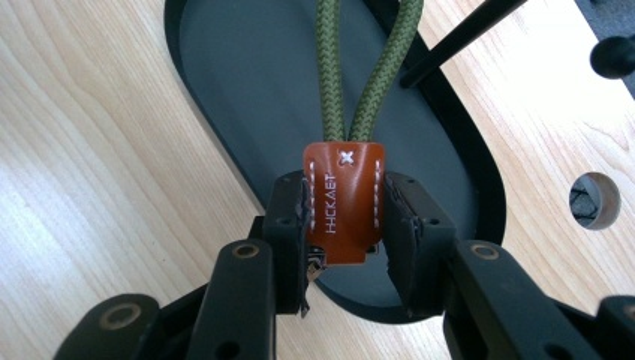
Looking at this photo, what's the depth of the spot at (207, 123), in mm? That's 233 millimetres.
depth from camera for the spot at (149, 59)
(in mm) It's roughly 229 millimetres from the lens.
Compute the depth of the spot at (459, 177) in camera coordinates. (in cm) Maybe 25.4 centimetres.
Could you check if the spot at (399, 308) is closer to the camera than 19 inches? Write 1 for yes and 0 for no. 1
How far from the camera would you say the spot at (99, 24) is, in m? That's 0.226 metres.
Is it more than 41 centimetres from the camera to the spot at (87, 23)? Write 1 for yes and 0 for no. 0
